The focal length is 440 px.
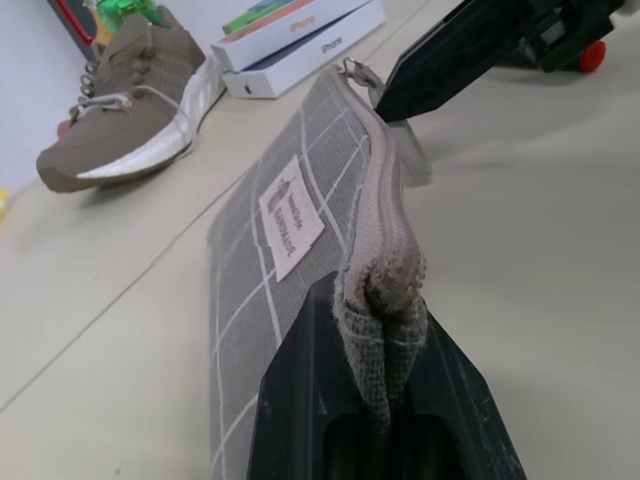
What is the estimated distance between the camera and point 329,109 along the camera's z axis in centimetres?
17.0

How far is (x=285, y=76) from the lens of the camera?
1.414 feet

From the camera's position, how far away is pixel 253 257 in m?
0.16

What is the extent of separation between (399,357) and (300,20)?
46.9 centimetres

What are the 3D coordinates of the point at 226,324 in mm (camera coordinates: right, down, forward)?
(-34, 31, 157)

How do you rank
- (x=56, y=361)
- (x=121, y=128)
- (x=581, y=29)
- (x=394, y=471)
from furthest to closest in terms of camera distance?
(x=121, y=128), (x=56, y=361), (x=581, y=29), (x=394, y=471)

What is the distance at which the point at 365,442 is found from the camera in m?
0.06

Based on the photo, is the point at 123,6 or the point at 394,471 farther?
the point at 123,6

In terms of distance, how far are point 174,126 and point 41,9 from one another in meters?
0.37

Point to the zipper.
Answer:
(387, 203)

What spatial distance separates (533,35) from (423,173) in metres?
0.07

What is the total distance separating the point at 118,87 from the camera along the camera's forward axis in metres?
0.40

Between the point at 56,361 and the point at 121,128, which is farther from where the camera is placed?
the point at 121,128

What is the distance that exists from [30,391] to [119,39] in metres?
0.33

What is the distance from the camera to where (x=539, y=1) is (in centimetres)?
16.8

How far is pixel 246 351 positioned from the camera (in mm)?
135

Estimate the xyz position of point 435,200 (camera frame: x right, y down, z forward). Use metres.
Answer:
(0.054, -0.018, 0.205)

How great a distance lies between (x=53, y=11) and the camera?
0.59 meters
